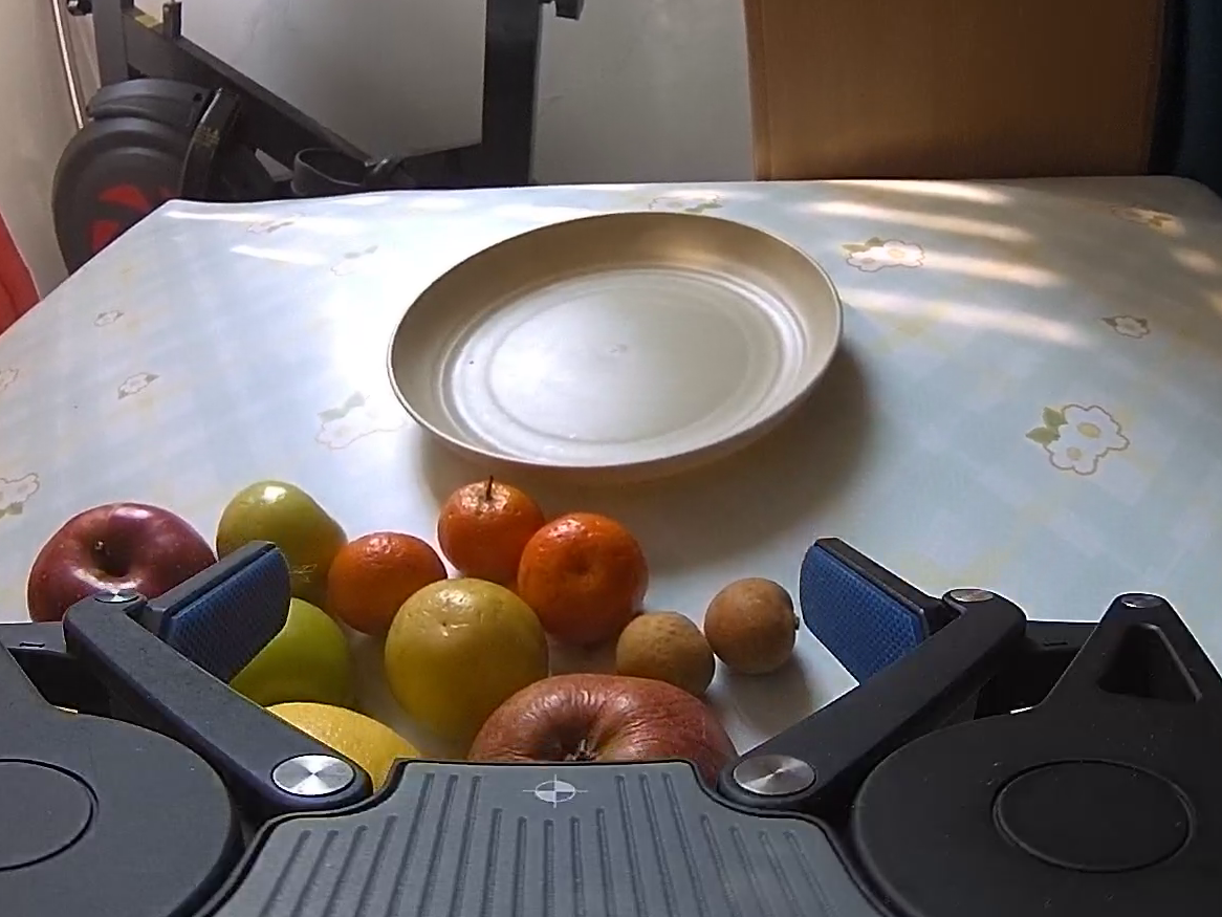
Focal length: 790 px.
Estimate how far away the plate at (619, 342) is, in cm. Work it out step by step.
Physical size ~ 19.1 cm
Edges: (391, 344), (836, 344)
Apparent size = 836 - 391 = 445 px
Depth = focal length * physical size / apparent size = 790 * 19.1 / 445 = 33.9 cm
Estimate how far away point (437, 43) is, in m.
1.13
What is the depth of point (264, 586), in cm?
12.0
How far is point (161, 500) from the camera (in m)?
0.32
